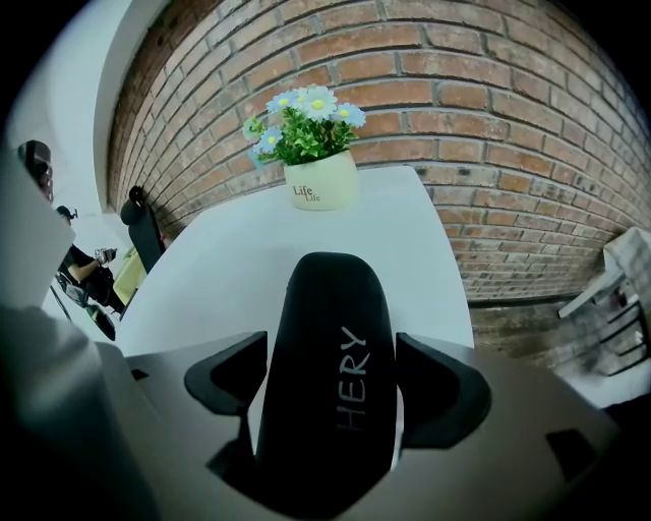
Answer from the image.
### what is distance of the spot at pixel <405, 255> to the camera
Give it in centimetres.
It's about 14.9 cm away.

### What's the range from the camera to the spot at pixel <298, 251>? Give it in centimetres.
Looks like 19.8 cm.

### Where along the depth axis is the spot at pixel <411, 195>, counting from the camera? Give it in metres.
Estimated at 0.215 m.

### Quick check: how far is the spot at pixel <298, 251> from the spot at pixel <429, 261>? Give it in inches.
Roughly 6.0 in.

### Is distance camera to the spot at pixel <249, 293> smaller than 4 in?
No.

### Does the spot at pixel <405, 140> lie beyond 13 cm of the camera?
Yes.

